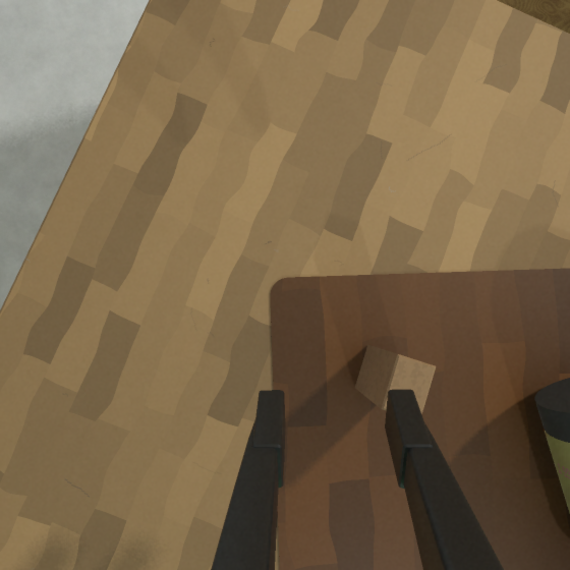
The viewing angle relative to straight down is 4°.
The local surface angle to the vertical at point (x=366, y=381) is 0°.
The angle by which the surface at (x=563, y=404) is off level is 90°.
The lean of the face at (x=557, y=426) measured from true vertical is 5°.
